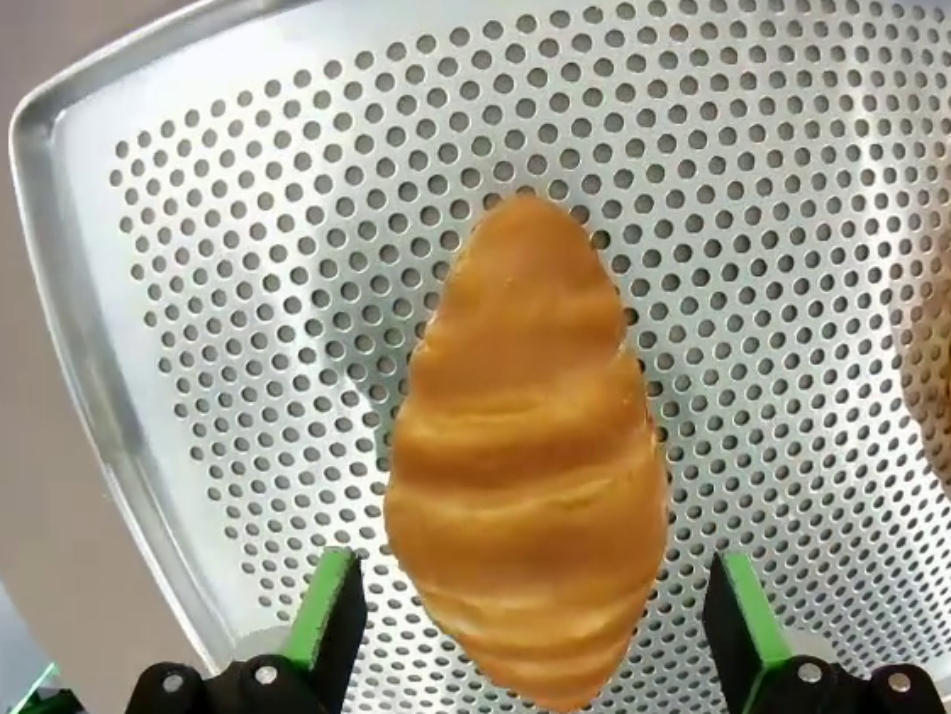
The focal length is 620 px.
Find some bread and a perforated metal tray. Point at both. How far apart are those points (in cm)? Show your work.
Bread: at (524, 507), depth ≈ 12.5 cm
Perforated metal tray: at (256, 182), depth ≈ 13.9 cm
Offset in the image plane ≈ 10.3 cm
Depth offset = 13.9 − 12.5 = 1.4 cm
Total distance = √(offset in the image plane² + depth offset²) = √(10.3² + 1.4²) = 10.4 cm
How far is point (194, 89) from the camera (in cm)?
12.9
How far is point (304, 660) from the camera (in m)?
0.094
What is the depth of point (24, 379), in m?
0.155
